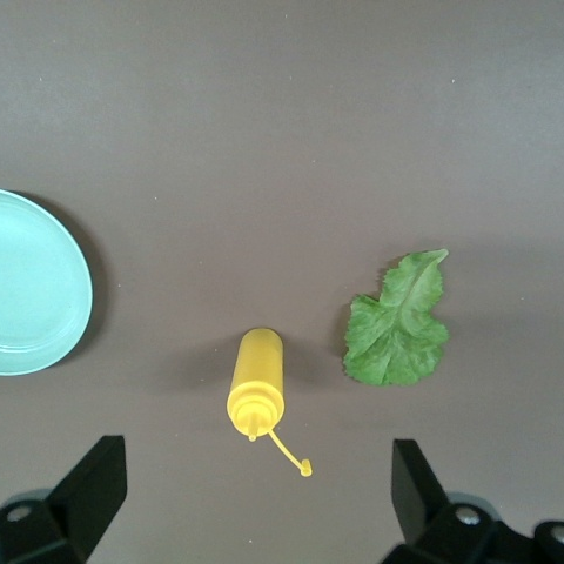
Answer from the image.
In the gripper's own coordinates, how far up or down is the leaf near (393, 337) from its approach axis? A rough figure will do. down by 0.04m
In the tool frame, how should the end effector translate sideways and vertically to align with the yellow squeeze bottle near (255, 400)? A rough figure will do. left by 0.02m, down by 0.06m
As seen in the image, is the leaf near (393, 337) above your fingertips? yes
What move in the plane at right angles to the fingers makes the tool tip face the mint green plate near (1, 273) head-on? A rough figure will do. left by 0.29m, up by 0.03m
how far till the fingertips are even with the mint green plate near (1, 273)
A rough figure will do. 0.32m
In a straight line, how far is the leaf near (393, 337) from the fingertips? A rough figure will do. 0.36m
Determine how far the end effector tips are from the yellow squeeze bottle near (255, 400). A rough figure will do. 0.21m
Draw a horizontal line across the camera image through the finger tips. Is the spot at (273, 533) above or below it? below
